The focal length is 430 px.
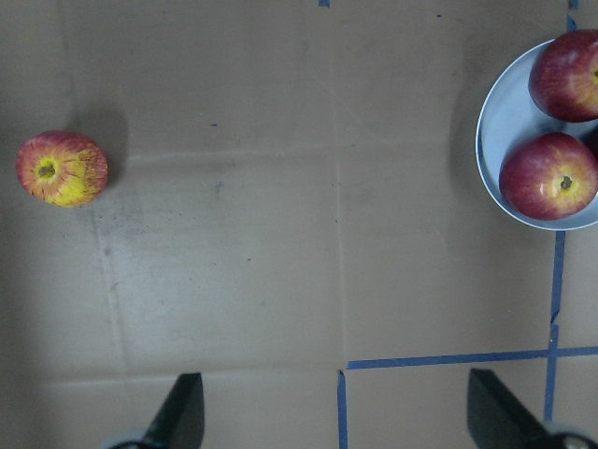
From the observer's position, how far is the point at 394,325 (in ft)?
1.55

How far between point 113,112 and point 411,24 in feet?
0.99

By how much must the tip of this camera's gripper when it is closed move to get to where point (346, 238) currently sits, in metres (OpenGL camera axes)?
(0.036, 0.045, -0.292)

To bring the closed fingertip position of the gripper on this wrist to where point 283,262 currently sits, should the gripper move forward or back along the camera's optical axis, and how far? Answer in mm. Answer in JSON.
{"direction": "forward", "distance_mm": 297}

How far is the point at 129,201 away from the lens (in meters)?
0.44

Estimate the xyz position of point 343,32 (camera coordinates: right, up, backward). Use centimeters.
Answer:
(4.1, 18.4, -41.2)

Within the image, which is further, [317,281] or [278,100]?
[317,281]

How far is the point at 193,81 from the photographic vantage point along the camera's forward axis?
0.42 meters

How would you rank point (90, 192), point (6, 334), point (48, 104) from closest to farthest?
point (90, 192), point (48, 104), point (6, 334)

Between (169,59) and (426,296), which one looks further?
(426,296)

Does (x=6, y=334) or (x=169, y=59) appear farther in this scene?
(x=6, y=334)

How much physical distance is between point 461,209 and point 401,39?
0.583 ft

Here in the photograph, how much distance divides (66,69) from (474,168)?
41.3cm

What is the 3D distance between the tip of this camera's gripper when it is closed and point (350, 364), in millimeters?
337

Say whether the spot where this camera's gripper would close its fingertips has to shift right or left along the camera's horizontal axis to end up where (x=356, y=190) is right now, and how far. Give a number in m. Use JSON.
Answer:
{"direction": "right", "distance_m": 0.045}

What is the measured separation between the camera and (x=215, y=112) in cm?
42.6

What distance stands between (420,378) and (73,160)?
416 millimetres

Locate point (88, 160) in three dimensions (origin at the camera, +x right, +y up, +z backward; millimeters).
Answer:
(-191, 59, -391)

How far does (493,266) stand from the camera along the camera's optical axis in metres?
0.46

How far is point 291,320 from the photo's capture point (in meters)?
0.47

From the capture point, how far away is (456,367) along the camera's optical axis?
48.2cm

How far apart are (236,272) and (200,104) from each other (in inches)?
6.88

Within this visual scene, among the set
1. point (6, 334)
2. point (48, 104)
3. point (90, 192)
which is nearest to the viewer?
point (90, 192)

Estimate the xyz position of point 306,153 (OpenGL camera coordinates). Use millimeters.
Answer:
(6, 72, -434)

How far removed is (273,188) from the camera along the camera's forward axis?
44.2 centimetres

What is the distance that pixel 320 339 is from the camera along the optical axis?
47.5cm

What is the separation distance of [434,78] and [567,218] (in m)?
0.19
